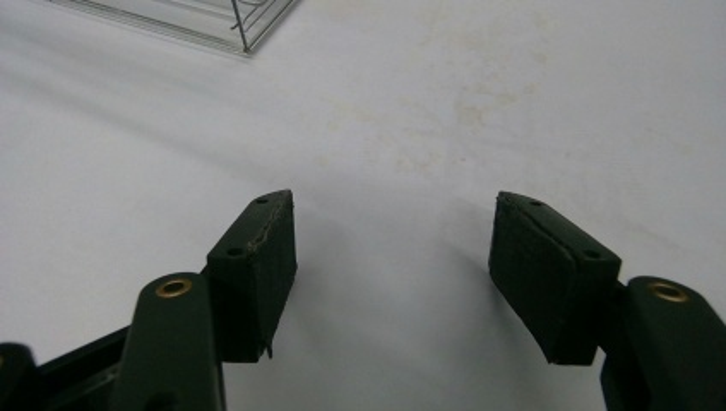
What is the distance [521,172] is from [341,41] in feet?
0.338

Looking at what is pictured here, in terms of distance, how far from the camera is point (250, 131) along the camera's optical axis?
14.8 centimetres

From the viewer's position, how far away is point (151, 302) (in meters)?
0.061

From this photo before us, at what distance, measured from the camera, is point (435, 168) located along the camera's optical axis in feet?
0.464

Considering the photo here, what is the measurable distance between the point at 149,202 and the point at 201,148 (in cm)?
2.8

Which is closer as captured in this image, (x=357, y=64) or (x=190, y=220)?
(x=190, y=220)

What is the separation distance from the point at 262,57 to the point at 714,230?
0.629ft

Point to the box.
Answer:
[214, 21]

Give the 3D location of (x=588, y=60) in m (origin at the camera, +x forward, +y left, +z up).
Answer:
(0.175, -0.108, 0.069)

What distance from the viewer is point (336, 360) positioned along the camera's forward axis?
0.349ft

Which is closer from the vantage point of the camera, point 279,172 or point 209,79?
point 279,172

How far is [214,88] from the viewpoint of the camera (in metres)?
0.160

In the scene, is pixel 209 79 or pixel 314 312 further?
pixel 209 79

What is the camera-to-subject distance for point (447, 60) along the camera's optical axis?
17.2 cm

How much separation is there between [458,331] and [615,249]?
6.4 cm

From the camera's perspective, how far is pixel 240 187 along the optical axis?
135 mm

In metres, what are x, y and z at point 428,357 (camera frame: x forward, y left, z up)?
(0.108, -0.020, -0.044)

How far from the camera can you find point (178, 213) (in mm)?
129
